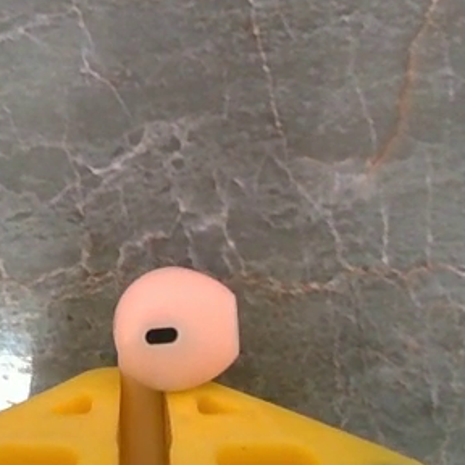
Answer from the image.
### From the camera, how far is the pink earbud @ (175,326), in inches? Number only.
3.1

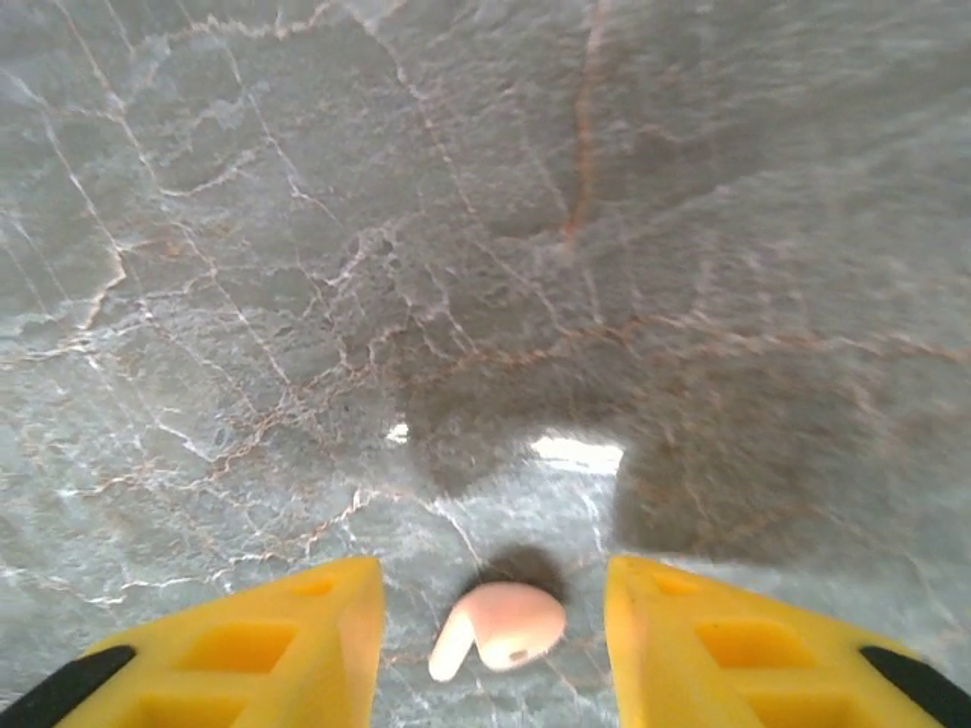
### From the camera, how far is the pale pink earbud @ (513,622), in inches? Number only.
4.2

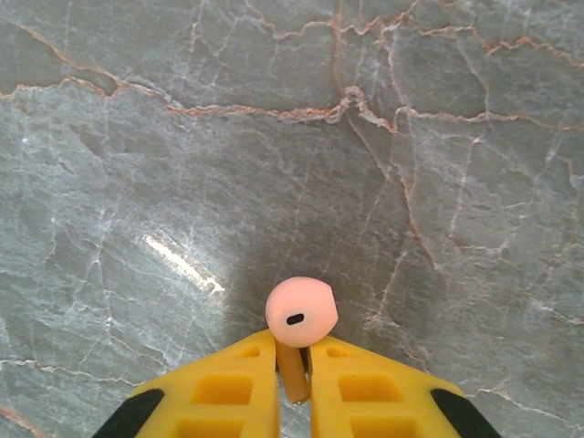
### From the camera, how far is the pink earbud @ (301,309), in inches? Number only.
3.1

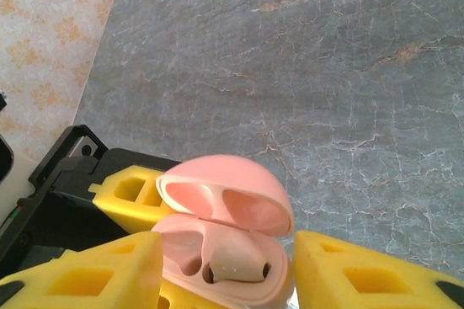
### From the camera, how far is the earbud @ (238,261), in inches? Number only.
3.7

